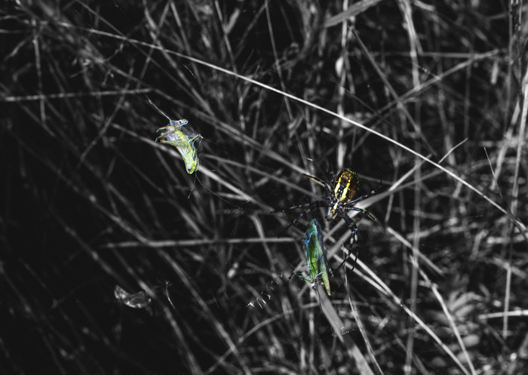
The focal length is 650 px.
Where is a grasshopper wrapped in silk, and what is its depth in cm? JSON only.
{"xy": [315, 256], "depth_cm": 25.8}
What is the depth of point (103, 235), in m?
0.327
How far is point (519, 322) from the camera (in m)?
0.353
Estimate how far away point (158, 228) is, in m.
0.331
